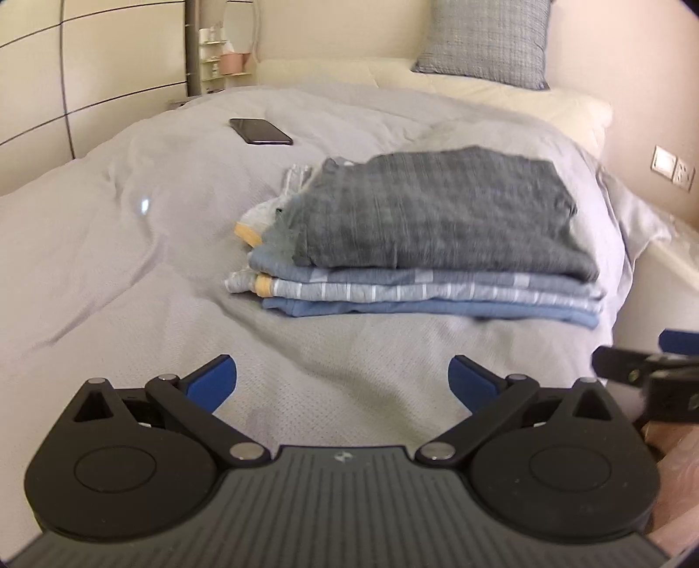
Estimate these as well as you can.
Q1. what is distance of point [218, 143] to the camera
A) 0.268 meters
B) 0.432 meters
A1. B) 0.432 meters

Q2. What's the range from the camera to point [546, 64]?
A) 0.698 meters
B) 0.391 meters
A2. A) 0.698 meters

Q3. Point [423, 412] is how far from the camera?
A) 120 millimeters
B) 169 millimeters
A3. B) 169 millimeters

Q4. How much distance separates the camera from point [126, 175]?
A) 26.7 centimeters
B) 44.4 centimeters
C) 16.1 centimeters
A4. B) 44.4 centimeters

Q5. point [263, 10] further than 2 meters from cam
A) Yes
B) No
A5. B) No

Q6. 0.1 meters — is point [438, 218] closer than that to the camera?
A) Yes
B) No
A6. B) No

